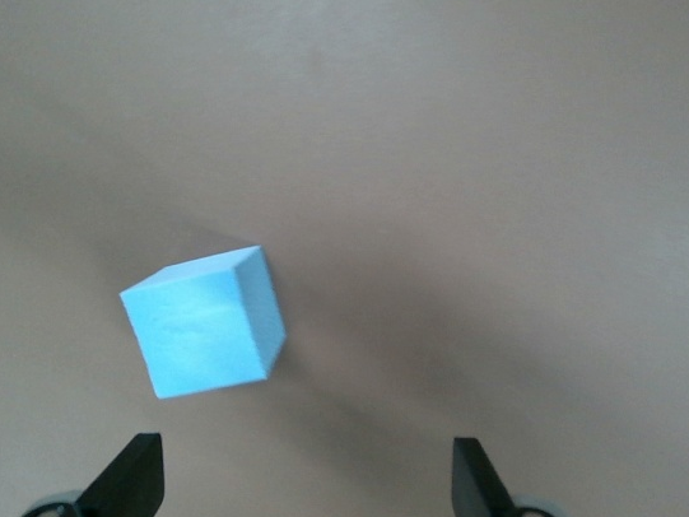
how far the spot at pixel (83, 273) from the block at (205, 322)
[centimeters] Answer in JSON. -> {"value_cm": 11.2}
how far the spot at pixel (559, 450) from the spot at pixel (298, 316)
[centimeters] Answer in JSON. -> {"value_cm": 19.1}
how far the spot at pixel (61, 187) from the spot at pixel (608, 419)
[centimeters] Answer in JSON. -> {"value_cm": 36.6}
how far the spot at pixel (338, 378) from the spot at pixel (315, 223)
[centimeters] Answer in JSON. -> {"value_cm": 10.0}
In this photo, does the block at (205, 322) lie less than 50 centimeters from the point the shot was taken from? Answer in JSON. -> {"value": true}
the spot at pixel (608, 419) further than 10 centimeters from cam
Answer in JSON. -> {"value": true}
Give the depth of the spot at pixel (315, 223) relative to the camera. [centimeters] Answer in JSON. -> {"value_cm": 29.0}
